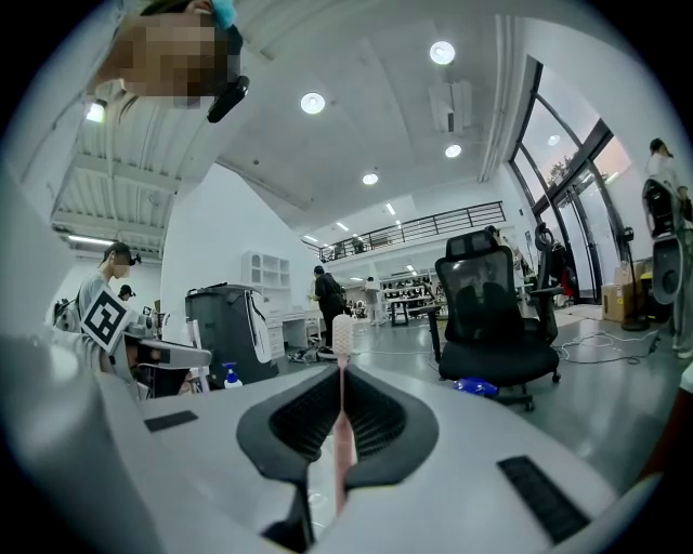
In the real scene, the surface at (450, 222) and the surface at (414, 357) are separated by 5.06 m, point to point.
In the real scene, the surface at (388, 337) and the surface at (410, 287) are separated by 2.81 m, point to point.
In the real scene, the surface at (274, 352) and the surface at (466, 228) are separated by 6.22 m, point to point.
